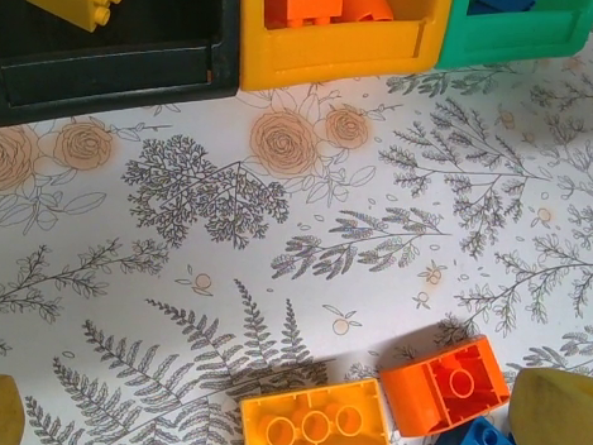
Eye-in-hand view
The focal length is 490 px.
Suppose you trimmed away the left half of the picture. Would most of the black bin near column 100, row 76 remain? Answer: No.
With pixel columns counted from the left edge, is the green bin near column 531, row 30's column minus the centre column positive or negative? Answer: Positive.
